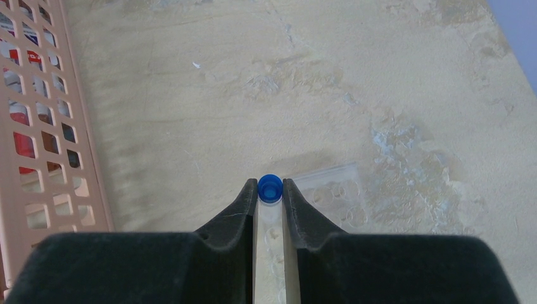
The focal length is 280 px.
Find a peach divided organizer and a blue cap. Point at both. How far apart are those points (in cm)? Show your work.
Peach divided organizer: pixel (52, 201), depth: about 15.7 cm
Blue cap: pixel (269, 183), depth: about 13.9 cm
Gap in the image plane: about 12.6 cm
Depth gap = 15.7 - 13.9 = 1.8 cm
Total distance = sqrt(gap in the image plane^2 + depth gap^2) = sqrt(12.6^2 + 1.8^2) = 12.7 cm
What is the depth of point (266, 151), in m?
0.226
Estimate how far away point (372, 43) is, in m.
0.251
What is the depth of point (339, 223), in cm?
21.6
